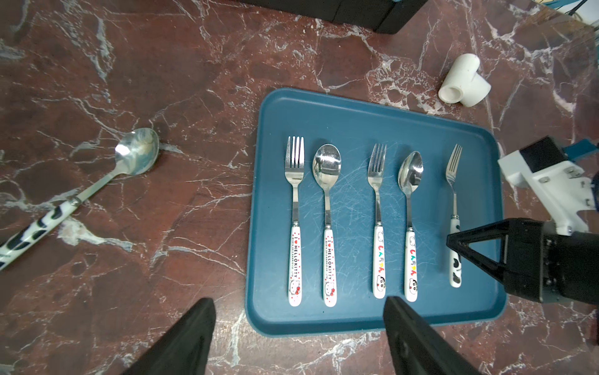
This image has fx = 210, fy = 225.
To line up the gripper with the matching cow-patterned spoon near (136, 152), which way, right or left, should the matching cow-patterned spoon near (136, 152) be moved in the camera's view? right
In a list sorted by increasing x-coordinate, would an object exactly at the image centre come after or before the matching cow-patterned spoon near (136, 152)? after
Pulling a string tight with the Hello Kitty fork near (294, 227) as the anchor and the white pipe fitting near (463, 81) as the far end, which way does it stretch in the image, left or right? right
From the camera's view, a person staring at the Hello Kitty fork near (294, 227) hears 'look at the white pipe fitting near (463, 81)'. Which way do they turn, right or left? right
